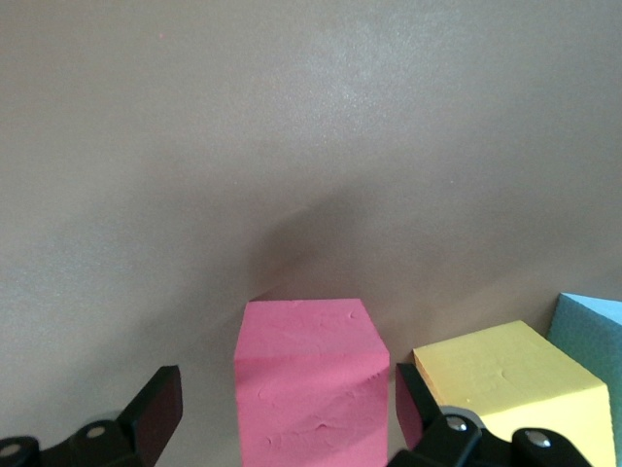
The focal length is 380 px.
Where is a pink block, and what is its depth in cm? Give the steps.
Location: (312, 357)
Endpoints: (236, 383), (387, 383)
Span in the image = 387 − 236 = 151 px
Actual span ≈ 5.6 cm
Distance = focal length × actual span / span in the image = 380 × 5.6 / 151 = 14.1 cm
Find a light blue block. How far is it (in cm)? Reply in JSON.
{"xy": [586, 328], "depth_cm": 18.7}
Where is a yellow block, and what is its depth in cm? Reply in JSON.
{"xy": [503, 374], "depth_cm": 17.6}
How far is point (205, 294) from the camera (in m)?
0.192
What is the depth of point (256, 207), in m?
0.183
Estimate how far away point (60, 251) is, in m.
0.183
